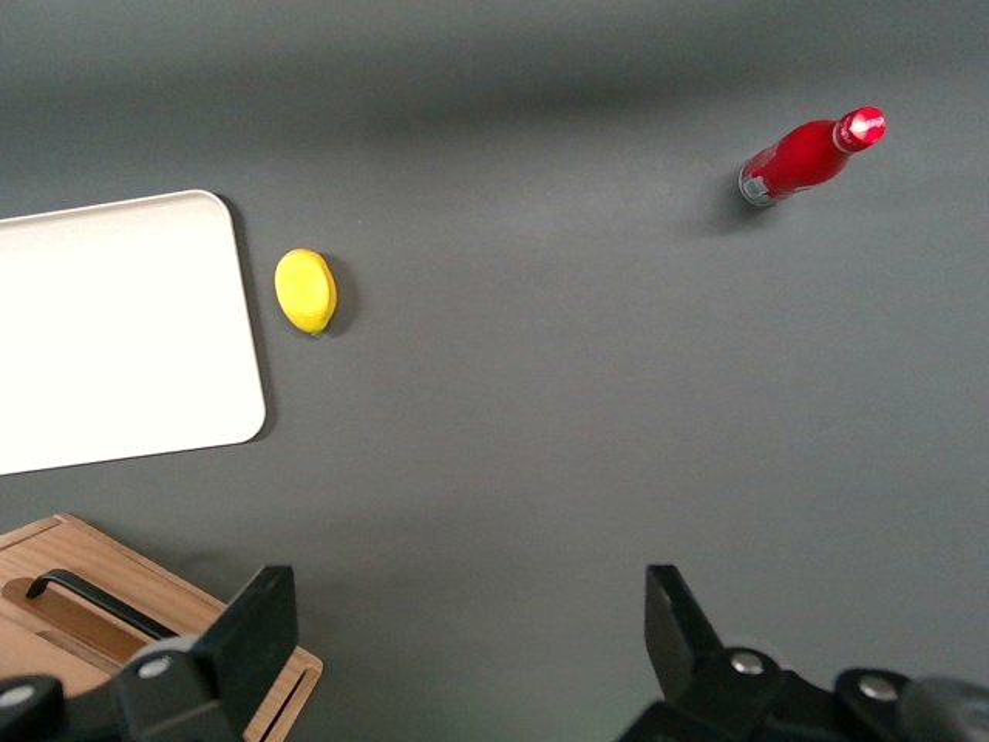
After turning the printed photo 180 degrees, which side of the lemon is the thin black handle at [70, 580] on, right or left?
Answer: right
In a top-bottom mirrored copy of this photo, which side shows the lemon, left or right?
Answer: left
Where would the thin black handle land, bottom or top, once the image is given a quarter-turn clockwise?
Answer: top
